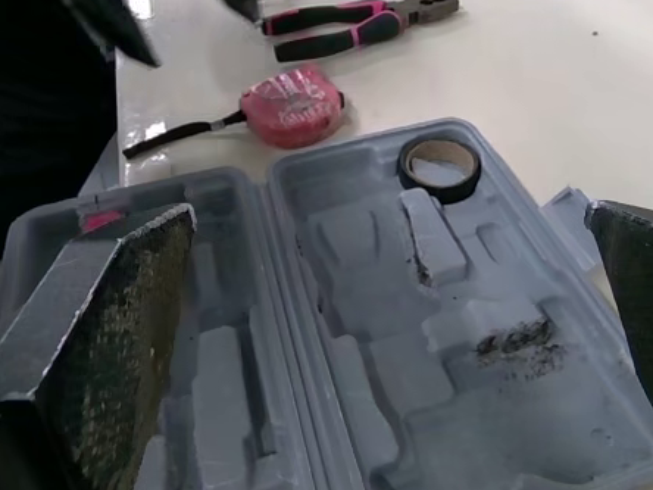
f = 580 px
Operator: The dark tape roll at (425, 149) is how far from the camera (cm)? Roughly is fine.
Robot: 32 centimetres
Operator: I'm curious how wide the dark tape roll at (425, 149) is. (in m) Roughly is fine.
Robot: 0.04 metres
